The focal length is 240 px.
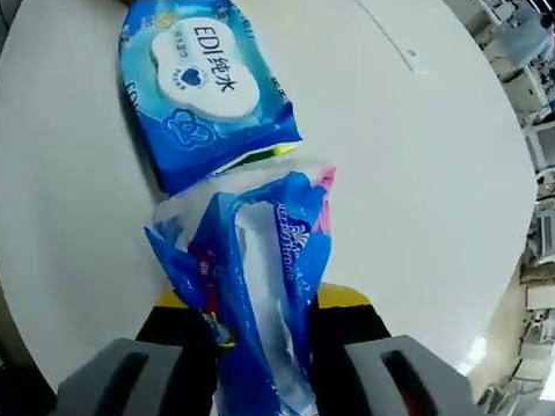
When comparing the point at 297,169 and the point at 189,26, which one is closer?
the point at 297,169

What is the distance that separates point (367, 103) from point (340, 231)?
0.144 m

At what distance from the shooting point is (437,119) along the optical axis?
10.90 inches

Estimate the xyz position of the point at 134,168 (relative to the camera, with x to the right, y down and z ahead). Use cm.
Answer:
(-10.9, -2.8, 16.3)

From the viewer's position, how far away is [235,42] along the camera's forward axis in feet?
0.539

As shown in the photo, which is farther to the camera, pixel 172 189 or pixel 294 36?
pixel 294 36

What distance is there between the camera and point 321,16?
24.6cm

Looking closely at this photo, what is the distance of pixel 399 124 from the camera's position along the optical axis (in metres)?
0.248

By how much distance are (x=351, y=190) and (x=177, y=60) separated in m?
0.180

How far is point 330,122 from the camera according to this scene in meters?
0.219

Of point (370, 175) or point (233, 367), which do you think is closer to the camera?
point (233, 367)

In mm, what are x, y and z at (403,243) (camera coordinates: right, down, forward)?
(129, 40, 225)

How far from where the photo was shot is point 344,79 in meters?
0.235

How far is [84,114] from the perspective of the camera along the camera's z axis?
15.2 cm

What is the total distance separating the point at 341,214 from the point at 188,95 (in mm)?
154

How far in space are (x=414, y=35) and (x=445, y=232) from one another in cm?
34.9

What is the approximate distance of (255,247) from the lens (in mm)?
78
